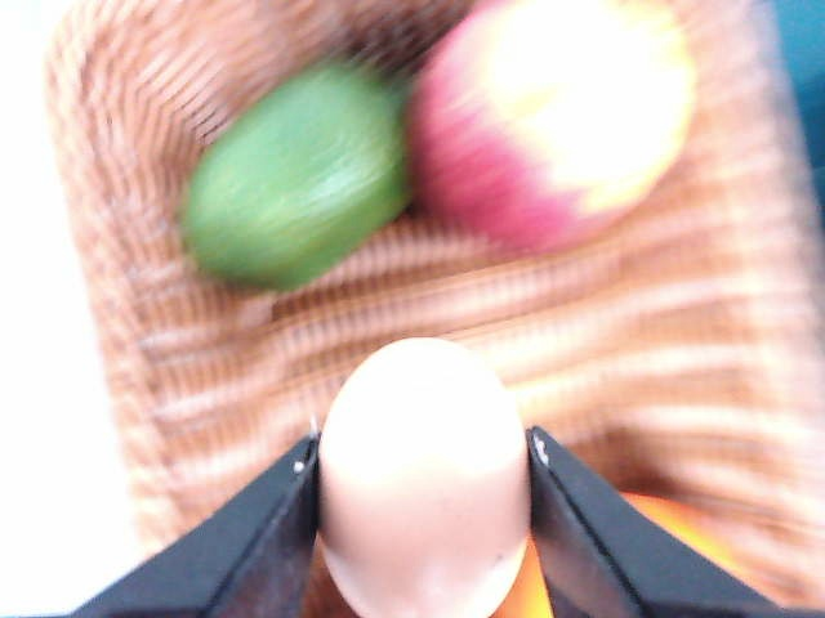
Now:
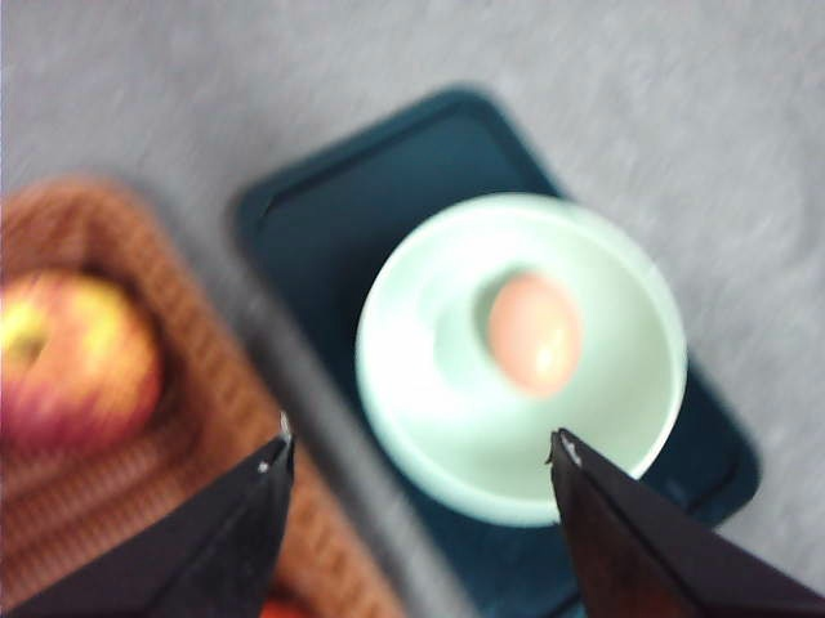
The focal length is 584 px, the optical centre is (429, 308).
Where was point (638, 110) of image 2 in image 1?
out of view
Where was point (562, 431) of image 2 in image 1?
on the gripper
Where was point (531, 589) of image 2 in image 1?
out of view
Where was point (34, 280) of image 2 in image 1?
out of view
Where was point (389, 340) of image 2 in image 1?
out of view
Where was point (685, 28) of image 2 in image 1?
out of view
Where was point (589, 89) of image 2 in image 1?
out of view
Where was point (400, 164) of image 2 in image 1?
out of view
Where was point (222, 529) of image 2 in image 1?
on the gripper
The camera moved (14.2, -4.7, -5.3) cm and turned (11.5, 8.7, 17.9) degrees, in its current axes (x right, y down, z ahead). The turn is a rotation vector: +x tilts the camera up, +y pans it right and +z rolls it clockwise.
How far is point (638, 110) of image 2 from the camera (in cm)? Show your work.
Match in image 1: out of view, so can't triangulate
Depth by eye ≈ 35.6 cm
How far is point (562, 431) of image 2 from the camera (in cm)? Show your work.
Match in image 1: it moves with the camera, so can't triangulate
Depth by eye ≈ 13.2 cm
